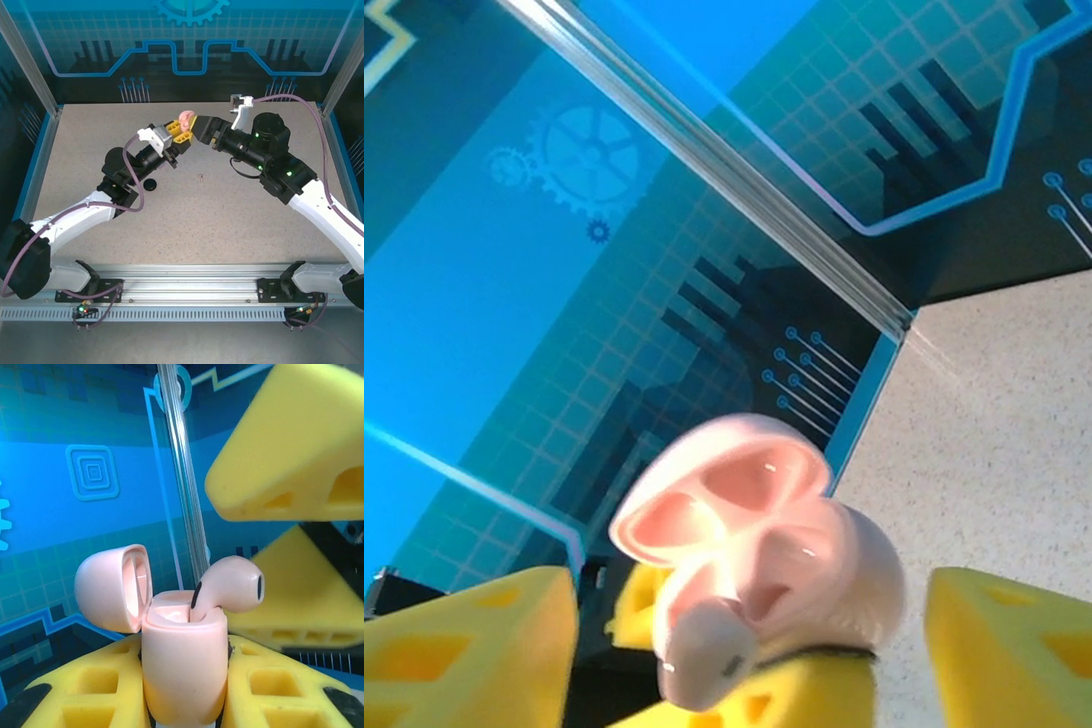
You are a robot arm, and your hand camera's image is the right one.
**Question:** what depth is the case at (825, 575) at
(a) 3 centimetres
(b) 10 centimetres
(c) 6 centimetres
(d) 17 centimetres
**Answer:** (b) 10 centimetres

